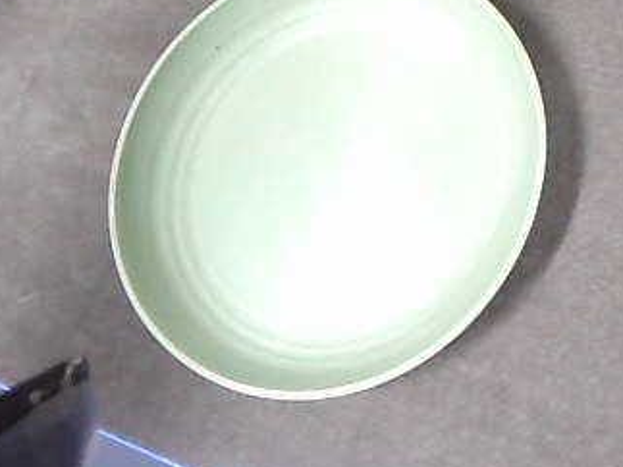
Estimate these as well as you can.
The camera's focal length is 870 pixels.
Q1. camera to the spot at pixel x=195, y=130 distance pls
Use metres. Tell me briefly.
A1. The depth of the spot at pixel x=195, y=130 is 0.402 metres.

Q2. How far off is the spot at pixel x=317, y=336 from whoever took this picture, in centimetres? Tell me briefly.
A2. Along the camera's viewing axis, the spot at pixel x=317, y=336 is 36.8 centimetres out.

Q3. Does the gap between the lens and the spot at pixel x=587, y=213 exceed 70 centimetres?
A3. no

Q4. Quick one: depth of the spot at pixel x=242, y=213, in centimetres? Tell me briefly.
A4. Measured from the camera, the spot at pixel x=242, y=213 is 39.5 centimetres away.

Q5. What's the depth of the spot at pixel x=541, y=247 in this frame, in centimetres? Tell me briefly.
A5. Seen from the camera, the spot at pixel x=541, y=247 lies at a depth of 34.4 centimetres.

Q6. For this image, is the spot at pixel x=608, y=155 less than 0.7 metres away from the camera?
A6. yes

